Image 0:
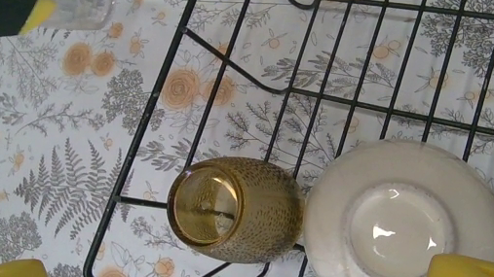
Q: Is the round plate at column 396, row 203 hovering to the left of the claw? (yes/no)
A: no
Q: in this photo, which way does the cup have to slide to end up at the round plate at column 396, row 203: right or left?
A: right
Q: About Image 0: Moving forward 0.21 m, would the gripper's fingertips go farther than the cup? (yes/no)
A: yes
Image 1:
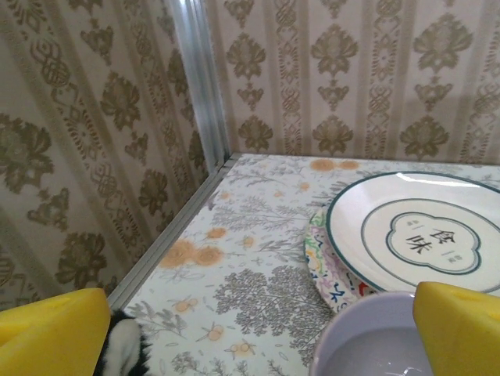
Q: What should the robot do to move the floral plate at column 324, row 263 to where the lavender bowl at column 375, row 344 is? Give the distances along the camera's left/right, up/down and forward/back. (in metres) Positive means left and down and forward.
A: -0.001, 0.018, -0.122
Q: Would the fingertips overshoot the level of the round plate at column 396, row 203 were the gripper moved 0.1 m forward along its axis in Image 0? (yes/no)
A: yes
